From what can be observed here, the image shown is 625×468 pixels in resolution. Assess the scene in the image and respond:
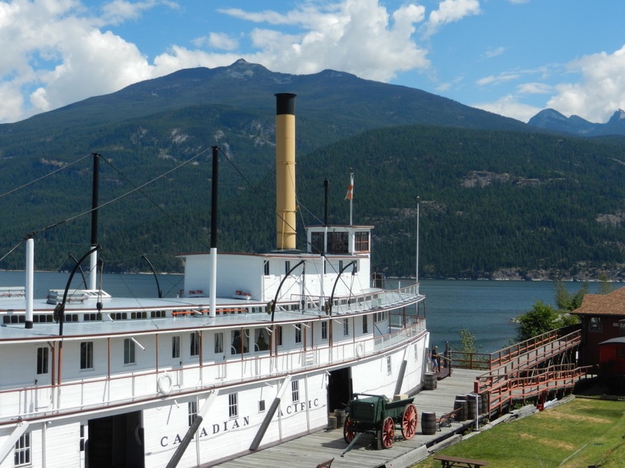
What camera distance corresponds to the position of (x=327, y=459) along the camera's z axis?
24438mm

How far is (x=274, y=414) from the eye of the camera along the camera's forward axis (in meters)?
26.4

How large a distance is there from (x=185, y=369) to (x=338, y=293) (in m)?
13.6

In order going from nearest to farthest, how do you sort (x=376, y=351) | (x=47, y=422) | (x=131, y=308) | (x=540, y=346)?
(x=47, y=422) < (x=131, y=308) < (x=376, y=351) < (x=540, y=346)

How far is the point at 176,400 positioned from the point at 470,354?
26749 millimetres

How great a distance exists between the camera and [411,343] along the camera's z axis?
1491 inches

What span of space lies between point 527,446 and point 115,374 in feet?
47.2

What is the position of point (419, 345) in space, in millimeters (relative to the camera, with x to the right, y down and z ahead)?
(5591, 5864, 39688)

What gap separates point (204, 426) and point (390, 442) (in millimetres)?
6692

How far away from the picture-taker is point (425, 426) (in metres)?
28.1

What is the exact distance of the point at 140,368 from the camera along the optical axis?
75.3ft

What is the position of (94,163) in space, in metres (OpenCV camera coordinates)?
(-8.46, -2.76, 29.45)

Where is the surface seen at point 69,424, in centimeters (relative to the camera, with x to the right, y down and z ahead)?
(-639, 502, 1992)

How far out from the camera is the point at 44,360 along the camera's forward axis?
20641 mm

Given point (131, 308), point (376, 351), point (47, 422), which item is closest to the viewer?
point (47, 422)

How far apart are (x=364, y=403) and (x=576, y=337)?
23.2 meters

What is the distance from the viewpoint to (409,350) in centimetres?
3759

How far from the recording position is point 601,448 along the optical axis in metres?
24.2

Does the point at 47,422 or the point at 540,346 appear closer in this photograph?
the point at 47,422

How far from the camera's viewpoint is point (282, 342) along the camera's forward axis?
94.3ft

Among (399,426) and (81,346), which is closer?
(81,346)

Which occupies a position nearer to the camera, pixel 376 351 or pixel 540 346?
pixel 376 351

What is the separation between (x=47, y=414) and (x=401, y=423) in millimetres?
12842
